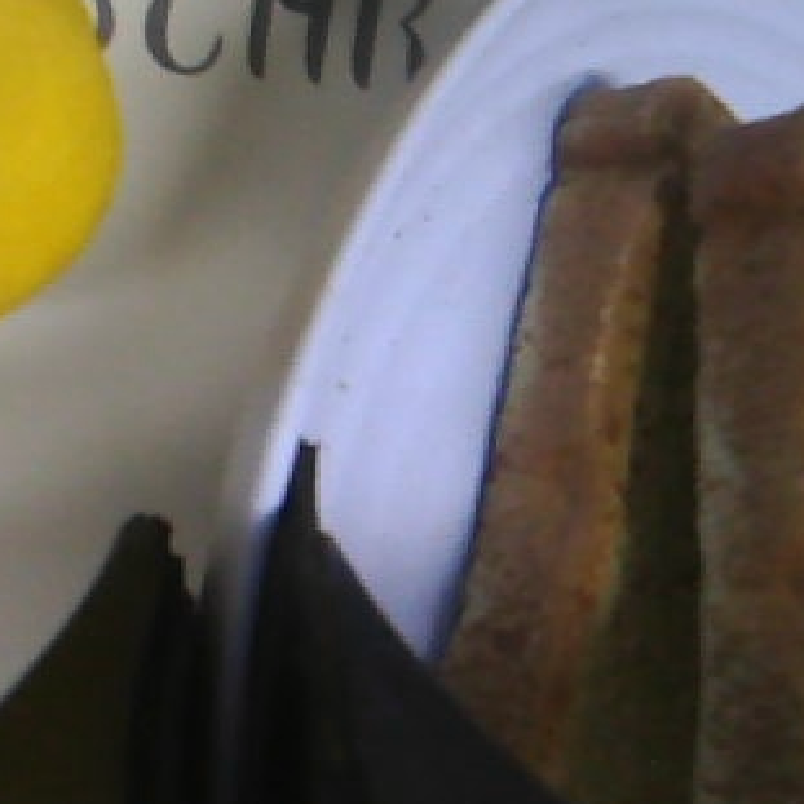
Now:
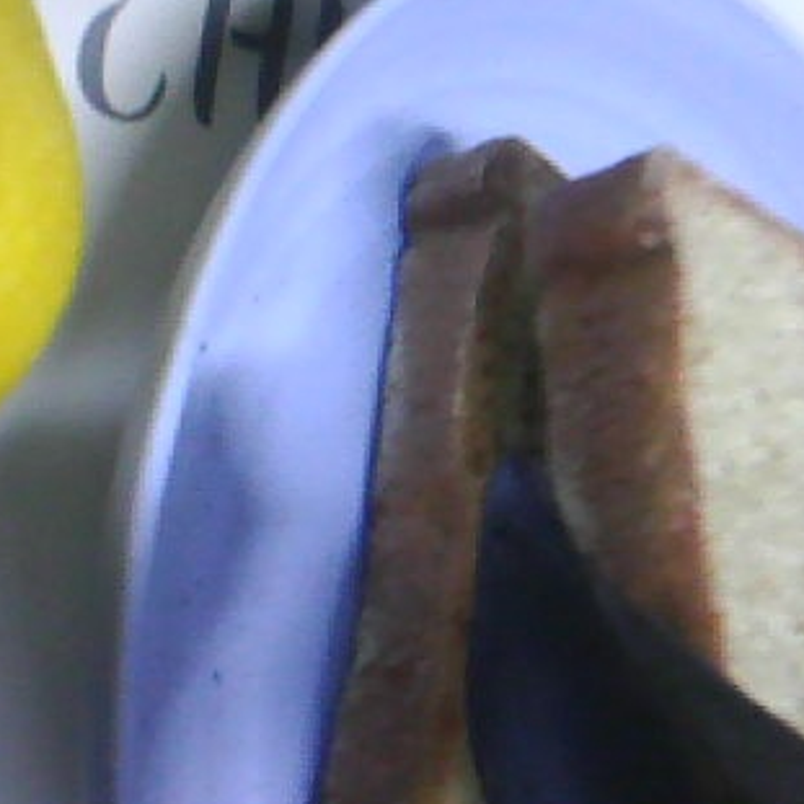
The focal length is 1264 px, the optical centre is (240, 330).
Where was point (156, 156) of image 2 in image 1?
[215, 102]
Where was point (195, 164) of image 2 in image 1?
[247, 111]
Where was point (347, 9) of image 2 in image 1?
out of view
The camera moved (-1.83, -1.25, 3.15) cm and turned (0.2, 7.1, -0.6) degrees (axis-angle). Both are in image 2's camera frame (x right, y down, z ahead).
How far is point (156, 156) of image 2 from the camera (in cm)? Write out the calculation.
Same point in image 1: (215, 102)
Lens distortion: small
Without the rotation = (215, 102) rotated by (-0.2, -7.1, 0.6) degrees = (60, 103)
Shift in x = 60 − 156 = -96 px
Pixels from centre = 60 − 240 = -180 px
Depth = (focal length × move right − pixels from centre × move ahead) / shift = (1264 × (-1.83) − (-180) × 3.15) / (-96) = (-2313.12 − (-567)) / (-96) = -1746.12 / (-96) = 18.2 cm
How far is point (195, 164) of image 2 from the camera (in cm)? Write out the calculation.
Same point in image 1: (247, 111)
Lens distortion: small
Without the rotation = (247, 111) rotated by (-0.2, -7.1, 0.6) degrees = (92, 113)
Shift in x = 92 − 195 = -103 px
Pixels from centre = 92 − 240 = -148 px
Depth = (focal length × move right − pixels from centre × move ahead) / shift = (1264 × (-1.83) − (-148) × 3.15) / (-103) = (-2313.12 − (-466.2)) / (-103) = -1846.92 / (-103) = 17.9 cm
